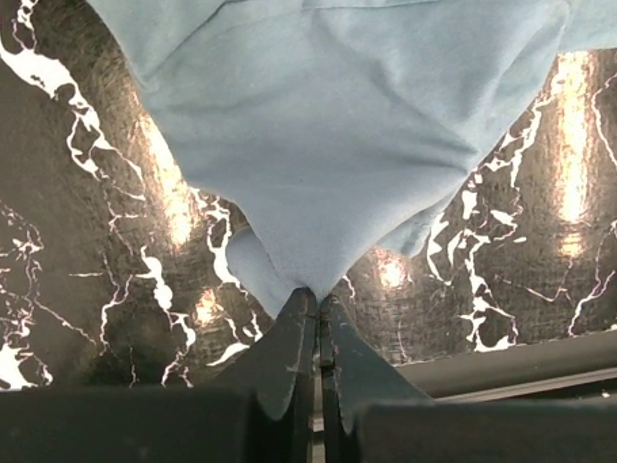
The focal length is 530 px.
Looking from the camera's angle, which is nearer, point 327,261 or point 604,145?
point 327,261

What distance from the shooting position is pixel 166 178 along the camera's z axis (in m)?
0.244

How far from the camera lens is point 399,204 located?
20.6 cm

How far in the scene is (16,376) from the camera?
0.275 meters

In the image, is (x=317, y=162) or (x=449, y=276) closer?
(x=317, y=162)

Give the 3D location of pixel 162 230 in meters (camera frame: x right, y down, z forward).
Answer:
(-0.069, -0.001, 0.253)

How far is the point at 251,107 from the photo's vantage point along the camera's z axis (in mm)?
224

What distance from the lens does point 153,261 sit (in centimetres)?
25.8

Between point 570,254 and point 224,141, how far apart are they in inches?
7.30

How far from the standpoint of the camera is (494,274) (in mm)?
273

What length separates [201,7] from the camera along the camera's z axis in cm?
20.3

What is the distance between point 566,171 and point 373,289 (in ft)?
0.367

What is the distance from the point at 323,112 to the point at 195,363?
0.485 ft

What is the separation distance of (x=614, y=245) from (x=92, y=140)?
0.864 ft

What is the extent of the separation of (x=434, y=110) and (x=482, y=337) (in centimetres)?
13.6

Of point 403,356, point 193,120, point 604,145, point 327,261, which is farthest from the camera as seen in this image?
point 403,356

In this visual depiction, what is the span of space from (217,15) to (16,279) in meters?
0.157

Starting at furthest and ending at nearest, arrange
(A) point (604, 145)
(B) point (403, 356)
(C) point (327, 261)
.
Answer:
(B) point (403, 356), (A) point (604, 145), (C) point (327, 261)

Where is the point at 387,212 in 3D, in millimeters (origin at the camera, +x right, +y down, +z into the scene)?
(30, -7, 201)

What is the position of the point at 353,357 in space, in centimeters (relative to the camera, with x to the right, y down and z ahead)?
(0.8, 2.2, 9.3)

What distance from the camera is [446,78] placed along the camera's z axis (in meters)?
0.209

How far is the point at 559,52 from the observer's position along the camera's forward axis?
0.741ft

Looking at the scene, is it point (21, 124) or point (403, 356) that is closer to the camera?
point (21, 124)
